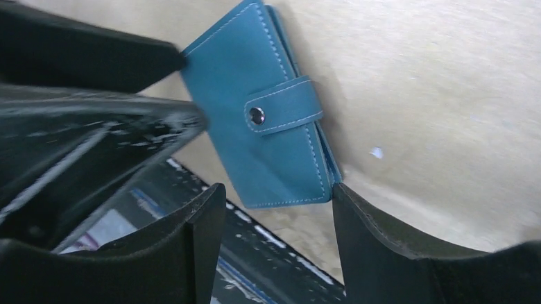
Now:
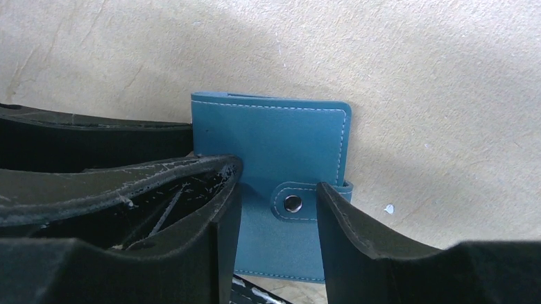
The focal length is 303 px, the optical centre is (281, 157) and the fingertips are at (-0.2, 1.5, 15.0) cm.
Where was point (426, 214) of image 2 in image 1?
[418, 161]
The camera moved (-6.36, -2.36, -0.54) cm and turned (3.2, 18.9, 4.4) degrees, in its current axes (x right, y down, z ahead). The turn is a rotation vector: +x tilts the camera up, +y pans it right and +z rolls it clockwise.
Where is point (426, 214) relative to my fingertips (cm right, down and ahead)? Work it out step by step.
Same point in image 1: (418, 161)
Lens distortion: small
Corrected for the turn = (418, 161) rotated by (-3.2, -18.9, -4.4) degrees = (311, 171)
Disparity in x = 311 − 426 = -115 px
Pixels from centre = 311 − 281 = 30 px
Depth = (focal length × move right − pixels from centre × move ahead) / disparity = (303 × (-6.36) − 30 × (-0.54)) / (-115) = (-1927.08 − (-16.2)) / (-115) = -1910.88 / (-115) = 16.6 cm
Right of the camera = (x − centre x) × depth / focal length = (426 − 281) × 16.6 / 303 = 7.9 cm
Down from the camera = (y − centre y) × depth / focal length = (214 − 157) × 16.6 / 303 = 3.1 cm
Offset = (right, down, depth) − fingertips = (7.9, 3.1, 16.6) − (-0.2, 1.5, 15.0) = (8.1, 1.6, 1.6) cm
Would the fingertips close on that exact spot? no
